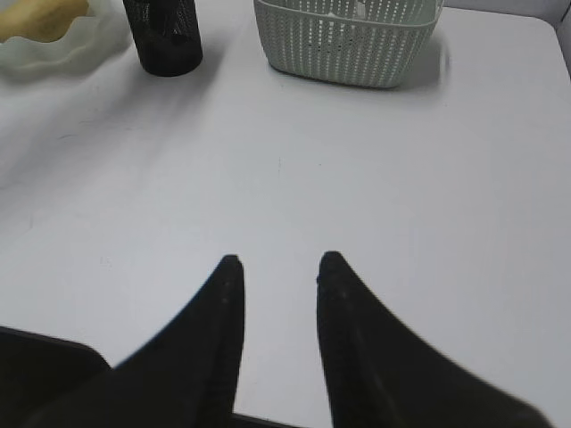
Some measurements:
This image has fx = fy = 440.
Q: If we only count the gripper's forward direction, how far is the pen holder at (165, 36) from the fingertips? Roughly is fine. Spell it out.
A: four hundred eleven millimetres
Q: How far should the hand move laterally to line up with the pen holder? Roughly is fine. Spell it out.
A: left one hundred nineteen millimetres
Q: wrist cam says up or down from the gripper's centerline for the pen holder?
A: up
